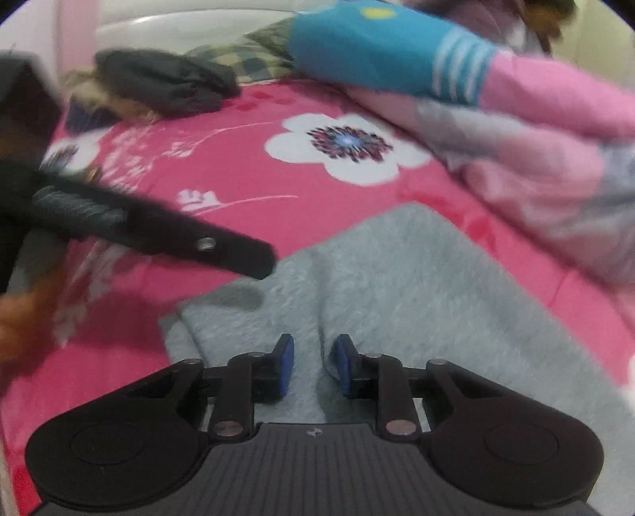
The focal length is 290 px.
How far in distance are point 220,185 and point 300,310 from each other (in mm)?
187

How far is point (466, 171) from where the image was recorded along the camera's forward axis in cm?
35.9

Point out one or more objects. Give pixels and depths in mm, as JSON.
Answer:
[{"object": "grey garment", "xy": [397, 285], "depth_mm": 204}]

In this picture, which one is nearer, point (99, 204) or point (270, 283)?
point (99, 204)

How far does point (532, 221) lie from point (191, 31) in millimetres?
962

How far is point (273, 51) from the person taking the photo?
659 mm

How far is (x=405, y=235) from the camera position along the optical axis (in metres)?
0.228

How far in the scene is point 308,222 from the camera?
0.880 feet

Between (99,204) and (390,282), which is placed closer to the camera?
(99,204)

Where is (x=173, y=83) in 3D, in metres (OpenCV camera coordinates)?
(-0.249, -0.334, 0.401)

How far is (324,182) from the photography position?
32.5 cm

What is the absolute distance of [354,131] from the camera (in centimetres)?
45.3

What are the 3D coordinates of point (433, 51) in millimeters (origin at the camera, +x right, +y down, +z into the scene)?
(177, -331, 325)

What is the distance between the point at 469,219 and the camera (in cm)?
32.0

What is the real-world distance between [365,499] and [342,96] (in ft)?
2.210

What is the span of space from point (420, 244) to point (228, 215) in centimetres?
16.8

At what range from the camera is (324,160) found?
364mm
